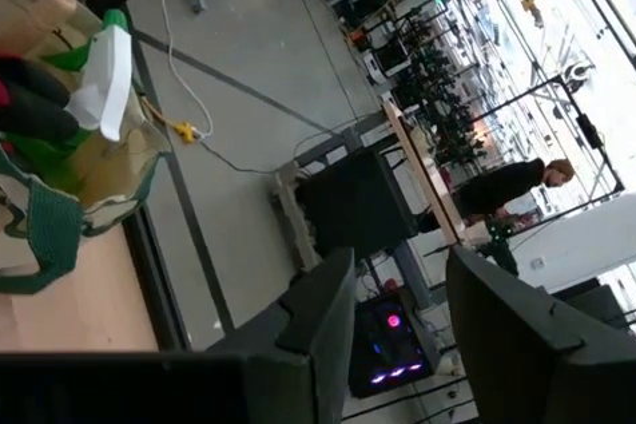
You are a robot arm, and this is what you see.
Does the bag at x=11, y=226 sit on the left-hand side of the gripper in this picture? Yes
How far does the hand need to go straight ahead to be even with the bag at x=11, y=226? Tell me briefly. Looking down the gripper's axis, the fingertips are behind the bag at x=11, y=226 by 0.117 m.
